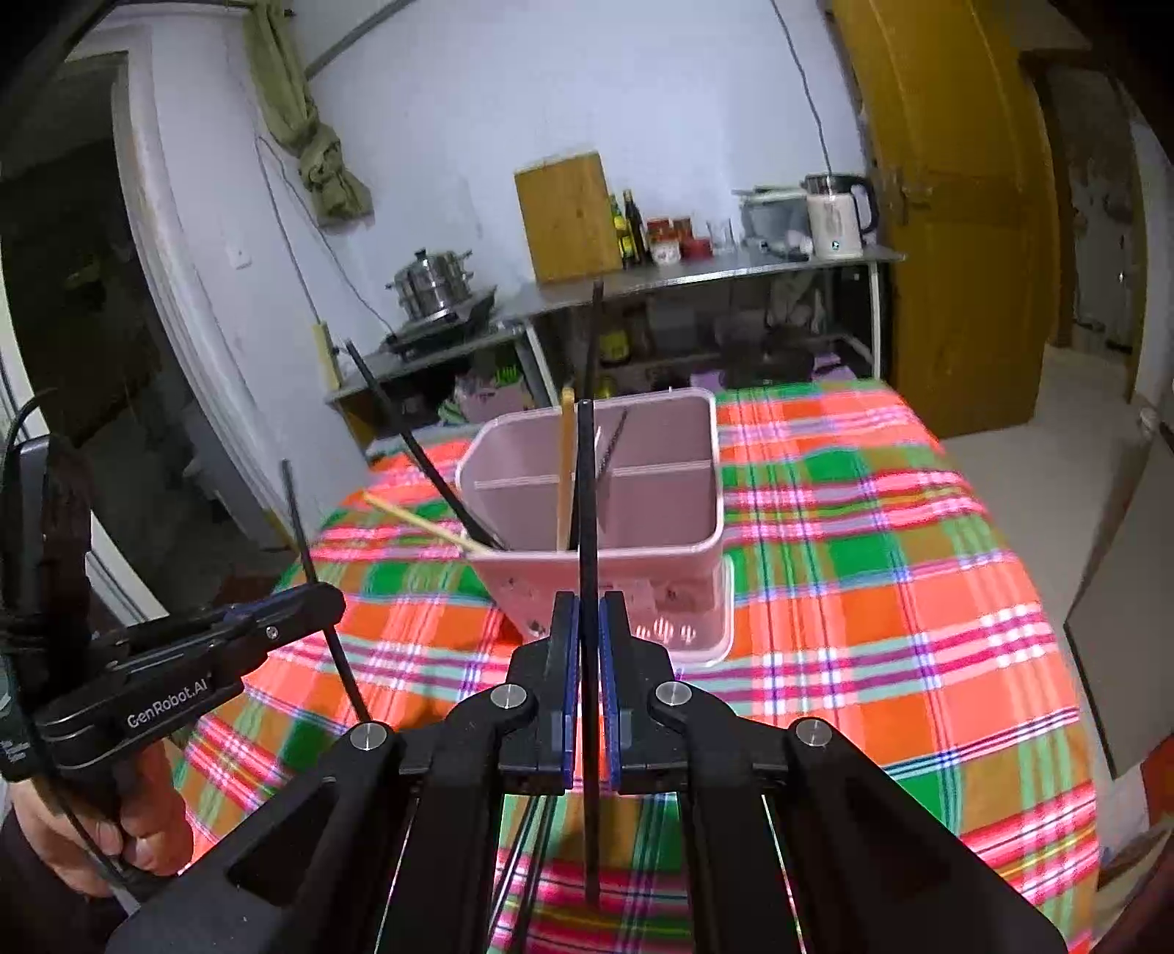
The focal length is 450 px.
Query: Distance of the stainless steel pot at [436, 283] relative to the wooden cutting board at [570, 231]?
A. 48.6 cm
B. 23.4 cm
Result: A
